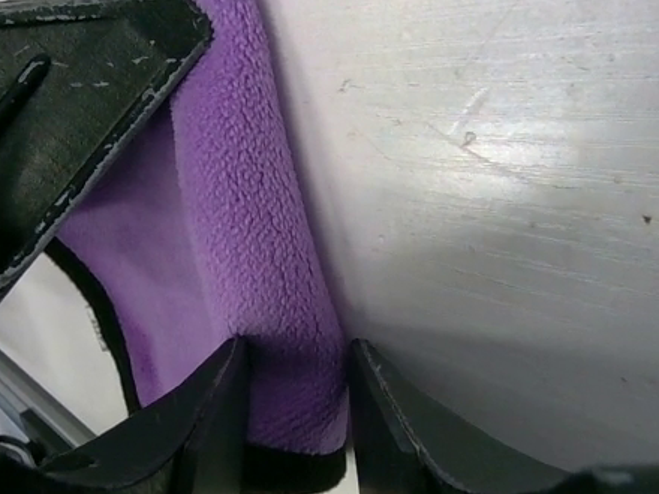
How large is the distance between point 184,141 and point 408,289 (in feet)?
0.201

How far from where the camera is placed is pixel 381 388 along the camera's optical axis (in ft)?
0.349

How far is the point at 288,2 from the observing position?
128 millimetres

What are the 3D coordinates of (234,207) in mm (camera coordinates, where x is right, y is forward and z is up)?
(-22, 134, 9)

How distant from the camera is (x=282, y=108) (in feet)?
0.464

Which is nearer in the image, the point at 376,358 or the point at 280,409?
the point at 376,358

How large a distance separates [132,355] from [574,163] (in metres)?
0.161

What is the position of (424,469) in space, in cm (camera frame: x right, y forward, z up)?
(1.1, 6.8, -2.6)

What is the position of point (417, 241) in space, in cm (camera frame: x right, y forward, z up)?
(1.9, 12.7, 0.1)

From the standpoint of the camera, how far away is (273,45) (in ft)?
0.446

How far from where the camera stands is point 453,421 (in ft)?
0.299

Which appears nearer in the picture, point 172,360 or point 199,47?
point 199,47

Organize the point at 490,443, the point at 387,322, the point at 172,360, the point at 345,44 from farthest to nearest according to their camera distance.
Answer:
the point at 172,360, the point at 387,322, the point at 345,44, the point at 490,443

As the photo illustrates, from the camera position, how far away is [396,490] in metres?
0.076

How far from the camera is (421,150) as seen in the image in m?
0.117

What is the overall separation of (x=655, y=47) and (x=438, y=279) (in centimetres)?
5.9

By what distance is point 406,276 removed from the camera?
132 mm

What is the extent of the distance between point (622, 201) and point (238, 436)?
0.275ft

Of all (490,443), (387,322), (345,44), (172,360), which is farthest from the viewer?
(172,360)

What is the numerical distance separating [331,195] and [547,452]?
73 mm

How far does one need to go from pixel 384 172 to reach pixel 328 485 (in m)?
0.089

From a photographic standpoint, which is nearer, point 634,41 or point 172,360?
point 634,41

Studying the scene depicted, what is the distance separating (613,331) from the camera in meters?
0.103
